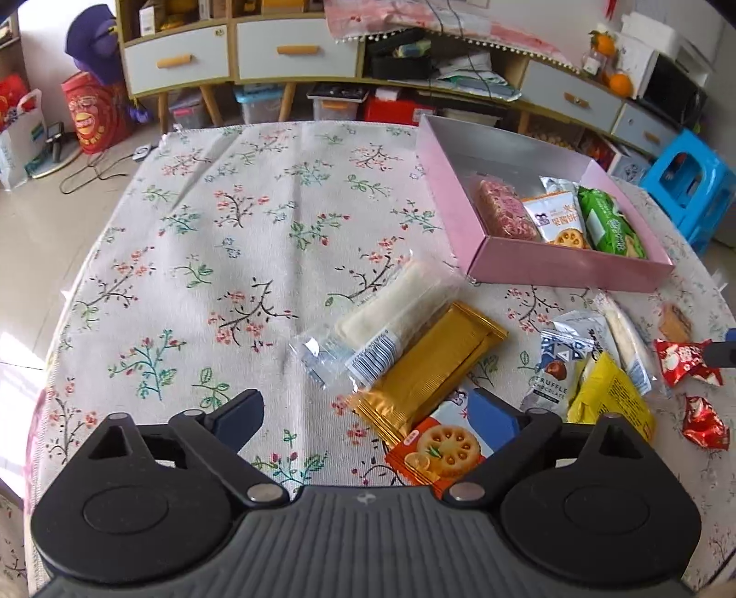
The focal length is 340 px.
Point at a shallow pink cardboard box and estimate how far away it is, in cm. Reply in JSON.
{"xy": [553, 264], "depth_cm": 22.8}
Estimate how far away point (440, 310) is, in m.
0.215
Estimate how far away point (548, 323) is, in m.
0.227
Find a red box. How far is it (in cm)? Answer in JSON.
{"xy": [379, 111], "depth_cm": 96.6}
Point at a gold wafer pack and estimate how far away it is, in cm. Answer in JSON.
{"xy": [430, 370], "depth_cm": 18.5}
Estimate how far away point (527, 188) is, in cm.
34.0
